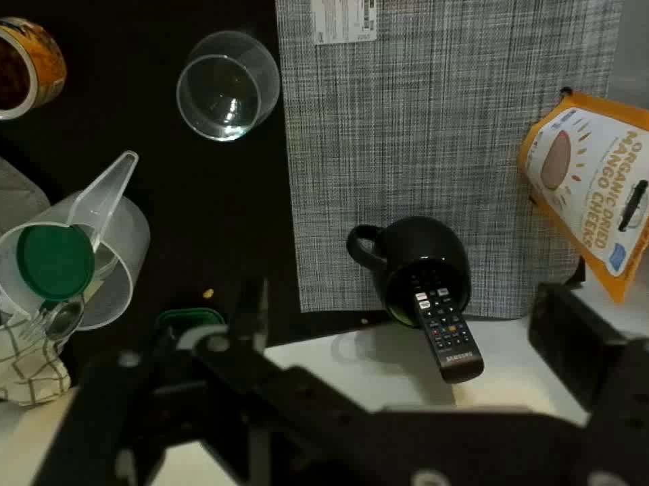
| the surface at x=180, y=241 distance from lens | 0.600 m |
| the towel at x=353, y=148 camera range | 0.546 m |
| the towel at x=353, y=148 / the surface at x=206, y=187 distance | 0.174 m |
